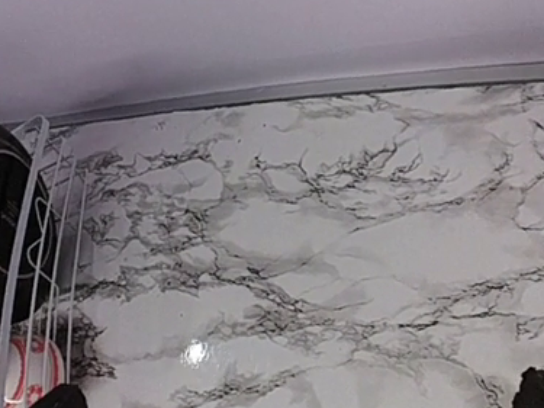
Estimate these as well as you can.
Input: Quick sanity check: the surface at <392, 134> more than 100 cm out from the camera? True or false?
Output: False.
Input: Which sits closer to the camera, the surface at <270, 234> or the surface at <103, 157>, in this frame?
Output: The surface at <270, 234>.
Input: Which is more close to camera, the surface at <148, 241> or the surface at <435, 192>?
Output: The surface at <435, 192>.
